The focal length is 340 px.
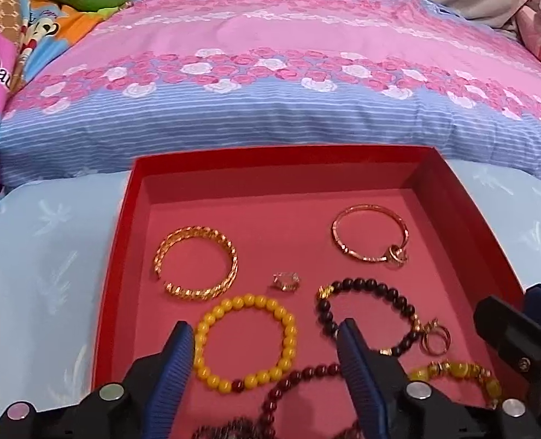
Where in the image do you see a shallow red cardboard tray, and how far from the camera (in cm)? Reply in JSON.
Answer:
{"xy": [454, 220], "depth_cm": 23.4}

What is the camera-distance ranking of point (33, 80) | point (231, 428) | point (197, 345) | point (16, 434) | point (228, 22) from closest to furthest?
1. point (16, 434)
2. point (231, 428)
3. point (197, 345)
4. point (33, 80)
5. point (228, 22)

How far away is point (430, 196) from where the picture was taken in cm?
26.6

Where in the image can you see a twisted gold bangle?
[197, 269]

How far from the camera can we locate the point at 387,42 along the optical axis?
1.620 ft

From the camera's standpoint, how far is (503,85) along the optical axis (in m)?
0.447

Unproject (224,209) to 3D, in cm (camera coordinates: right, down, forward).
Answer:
(-3.6, -0.8, 26.3)

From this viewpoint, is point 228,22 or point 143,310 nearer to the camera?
point 143,310

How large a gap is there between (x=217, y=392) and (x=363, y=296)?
113mm

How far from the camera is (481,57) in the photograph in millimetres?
553

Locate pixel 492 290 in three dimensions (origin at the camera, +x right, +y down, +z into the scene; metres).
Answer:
(0.150, 0.045, 0.188)

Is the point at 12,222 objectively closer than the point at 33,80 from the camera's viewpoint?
Yes

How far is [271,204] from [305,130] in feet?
0.361

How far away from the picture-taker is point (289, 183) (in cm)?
26.7

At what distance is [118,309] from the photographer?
0.558 feet

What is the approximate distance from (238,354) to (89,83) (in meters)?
0.362

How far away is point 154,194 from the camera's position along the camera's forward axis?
0.257 meters

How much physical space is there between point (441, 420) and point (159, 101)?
1.120 feet

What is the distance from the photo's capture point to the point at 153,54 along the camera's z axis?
39.8 centimetres
